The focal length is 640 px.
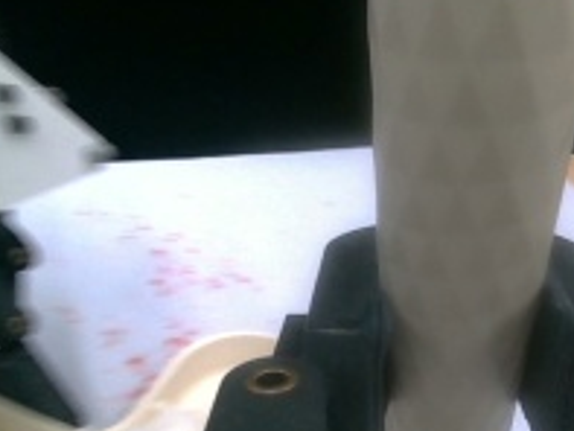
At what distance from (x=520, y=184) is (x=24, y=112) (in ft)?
0.41

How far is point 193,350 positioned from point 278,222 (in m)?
0.12

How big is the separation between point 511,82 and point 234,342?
222 mm

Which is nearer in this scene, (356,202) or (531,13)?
(531,13)

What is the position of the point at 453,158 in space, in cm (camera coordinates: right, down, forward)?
(1.8, -0.6, 6.9)

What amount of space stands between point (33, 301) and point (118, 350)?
0.05 metres

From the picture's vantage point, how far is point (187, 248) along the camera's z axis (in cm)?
33.9

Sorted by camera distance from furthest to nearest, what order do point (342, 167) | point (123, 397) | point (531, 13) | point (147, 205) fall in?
point (342, 167)
point (147, 205)
point (123, 397)
point (531, 13)

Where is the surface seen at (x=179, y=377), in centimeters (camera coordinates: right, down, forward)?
(-4.2, 6.5, 26.0)

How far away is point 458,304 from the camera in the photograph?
0.08 m

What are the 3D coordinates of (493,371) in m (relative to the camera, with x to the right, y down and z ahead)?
(0.029, 0.022, 0.086)

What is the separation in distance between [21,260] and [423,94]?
0.18 meters

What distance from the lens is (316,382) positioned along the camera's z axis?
0.07 metres

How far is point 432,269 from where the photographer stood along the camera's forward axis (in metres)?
0.08

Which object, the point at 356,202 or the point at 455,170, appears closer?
the point at 455,170

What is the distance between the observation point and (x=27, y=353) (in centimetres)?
21.8

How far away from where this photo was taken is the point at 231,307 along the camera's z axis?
0.30m

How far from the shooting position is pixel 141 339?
0.28 meters

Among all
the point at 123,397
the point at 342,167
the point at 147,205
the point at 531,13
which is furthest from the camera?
the point at 342,167

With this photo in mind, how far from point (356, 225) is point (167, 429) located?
17.7 centimetres

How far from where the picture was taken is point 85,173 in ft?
0.57

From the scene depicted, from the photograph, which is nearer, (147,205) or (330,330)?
(330,330)

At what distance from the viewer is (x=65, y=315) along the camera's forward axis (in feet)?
0.95
